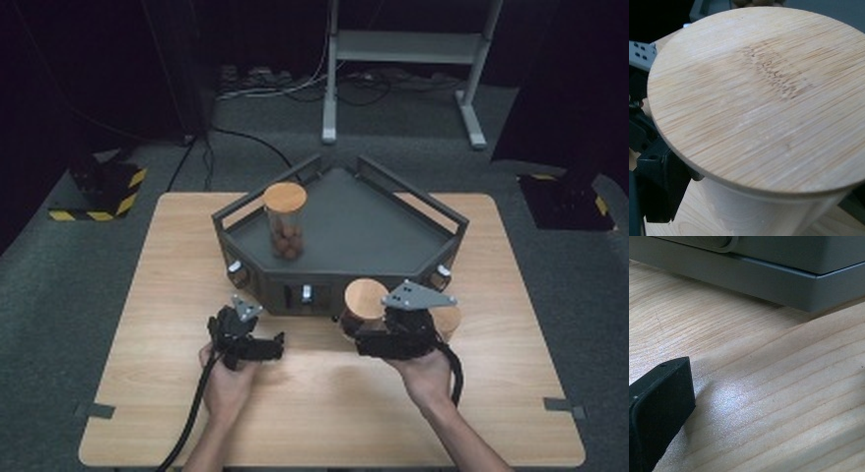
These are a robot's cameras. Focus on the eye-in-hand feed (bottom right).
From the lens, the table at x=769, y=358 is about 14.2 cm away.
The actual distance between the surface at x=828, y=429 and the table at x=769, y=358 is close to 5.7 cm.
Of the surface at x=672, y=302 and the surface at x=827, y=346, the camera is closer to the surface at x=827, y=346.
